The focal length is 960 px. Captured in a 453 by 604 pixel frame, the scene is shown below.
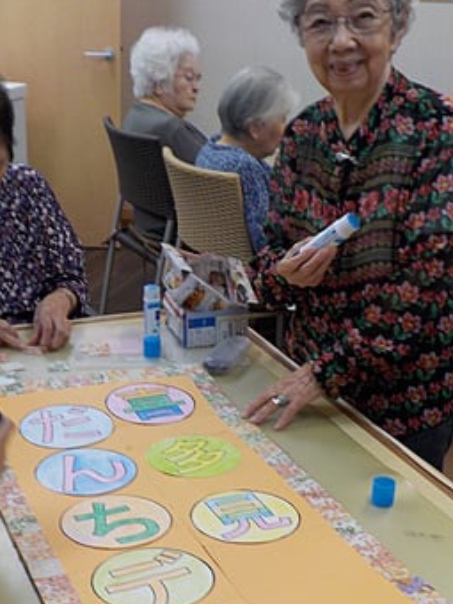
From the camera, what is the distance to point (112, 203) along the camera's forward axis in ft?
17.8

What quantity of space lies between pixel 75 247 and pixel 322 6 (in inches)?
32.6

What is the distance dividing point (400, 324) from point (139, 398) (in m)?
0.45

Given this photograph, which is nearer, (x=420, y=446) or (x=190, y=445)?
(x=190, y=445)

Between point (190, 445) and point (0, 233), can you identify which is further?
point (0, 233)

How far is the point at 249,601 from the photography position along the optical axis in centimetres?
106

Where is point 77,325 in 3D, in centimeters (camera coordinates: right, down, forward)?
(-31, 5, 198)

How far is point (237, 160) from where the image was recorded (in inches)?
125

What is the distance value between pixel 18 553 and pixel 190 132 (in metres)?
3.04

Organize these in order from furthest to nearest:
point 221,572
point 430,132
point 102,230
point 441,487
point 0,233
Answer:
point 102,230 > point 0,233 > point 430,132 > point 441,487 > point 221,572

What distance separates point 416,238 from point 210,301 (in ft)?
1.45

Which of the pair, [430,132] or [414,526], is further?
[430,132]

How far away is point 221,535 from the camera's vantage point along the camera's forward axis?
119 cm

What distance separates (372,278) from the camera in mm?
1612

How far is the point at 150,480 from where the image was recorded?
4.31ft

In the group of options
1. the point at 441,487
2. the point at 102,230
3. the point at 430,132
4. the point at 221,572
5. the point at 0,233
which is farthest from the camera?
the point at 102,230

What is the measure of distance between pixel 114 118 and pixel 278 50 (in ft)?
3.80

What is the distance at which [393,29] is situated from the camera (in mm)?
1666

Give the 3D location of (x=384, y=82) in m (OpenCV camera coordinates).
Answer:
(0.27, -0.37, 1.66)

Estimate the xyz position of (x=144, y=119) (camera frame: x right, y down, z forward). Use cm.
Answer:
(-34, -75, 398)

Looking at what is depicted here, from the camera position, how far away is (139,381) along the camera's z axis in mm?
1664

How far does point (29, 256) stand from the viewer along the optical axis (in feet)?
6.89

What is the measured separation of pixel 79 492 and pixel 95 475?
54mm
